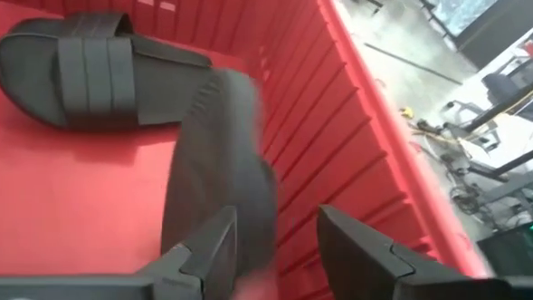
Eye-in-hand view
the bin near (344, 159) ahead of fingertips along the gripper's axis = 5.2 inches
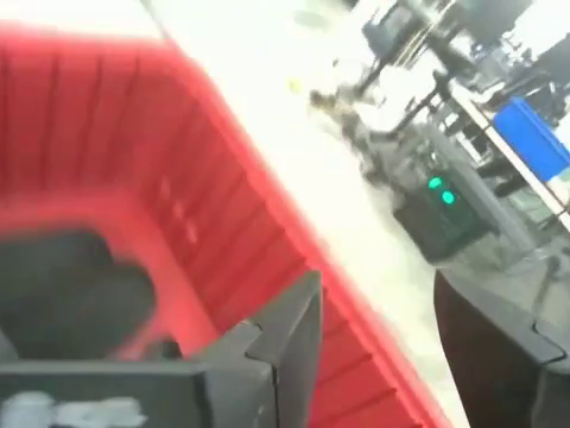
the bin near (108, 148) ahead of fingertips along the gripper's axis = 12.1 inches
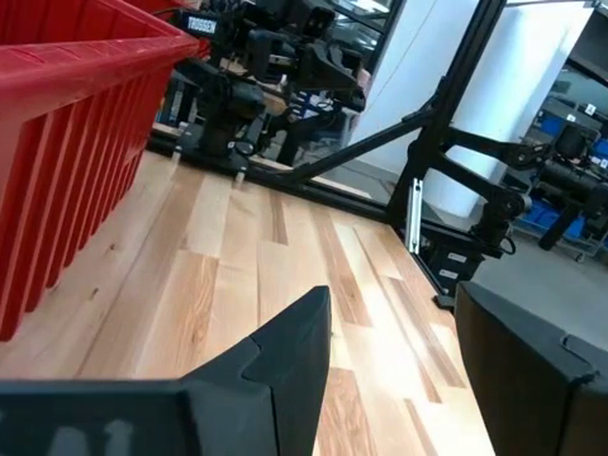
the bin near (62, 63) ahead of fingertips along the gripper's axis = 3.2 inches
